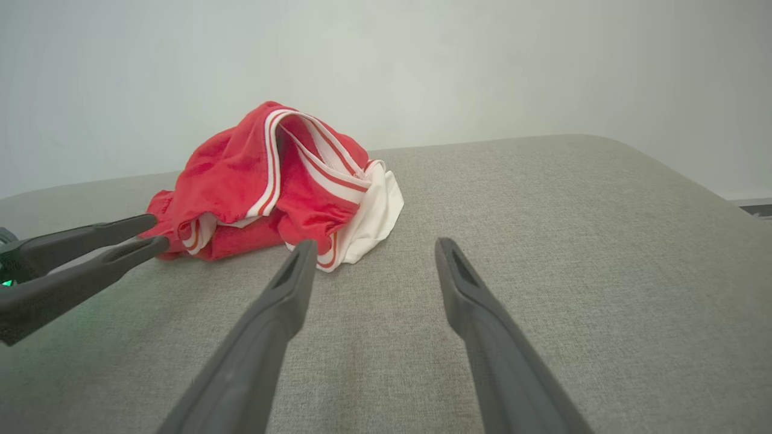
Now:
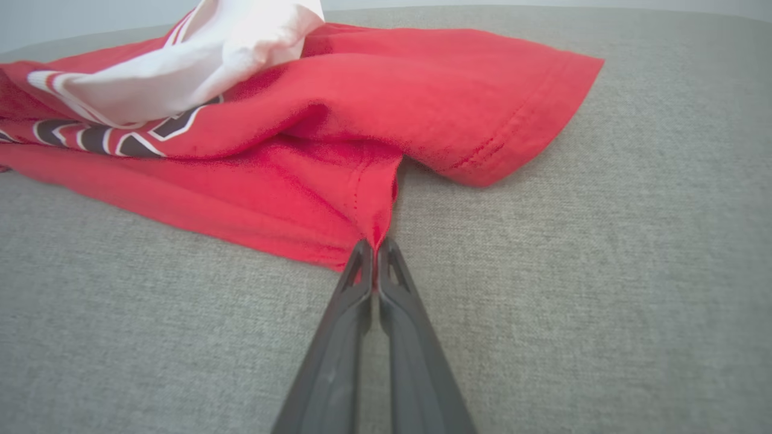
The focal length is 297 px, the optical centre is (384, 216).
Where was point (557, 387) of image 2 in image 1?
[408, 421]
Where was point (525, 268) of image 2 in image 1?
[396, 351]
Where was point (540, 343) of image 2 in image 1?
[401, 396]
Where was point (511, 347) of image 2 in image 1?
[384, 401]
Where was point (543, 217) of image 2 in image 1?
[410, 316]
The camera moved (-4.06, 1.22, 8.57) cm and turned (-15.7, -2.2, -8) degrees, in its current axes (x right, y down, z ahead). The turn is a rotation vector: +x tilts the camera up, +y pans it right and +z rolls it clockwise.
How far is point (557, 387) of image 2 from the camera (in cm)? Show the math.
In image 1: (408, 421)
Lens distortion: small
With the camera's turn undone = (408, 421) rotated by (15.7, 2.2, 8) degrees = (396, 320)
Parallax in x = 396 - 557 = -161 px
Pixels from centre = 396 - 384 = 12 px
Depth = (focal length * move right - pixels from centre * move ahead) / parallax = (297 * (-4.06) - 12 * 8.57) / (-161) = (-1205.82 - 102.84) / (-161) = -1308.66 / (-161) = 8.1 cm
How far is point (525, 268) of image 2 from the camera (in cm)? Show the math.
In image 1: (396, 351)
Lens distortion: small
With the camera's turn undone = (396, 351) rotated by (15.7, 2.2, 8) degrees = (394, 263)
Parallax in x = 394 - 525 = -131 px
Pixels from centre = 394 - 384 = 10 px
Depth = (focal length * move right - pixels from centre * move ahead) / parallax = (297 * (-4.06) - 10 * 8.57) / (-131) = (-1205.82 - 85.7) / (-131) = -1291.52 / (-131) = 9.9 cm
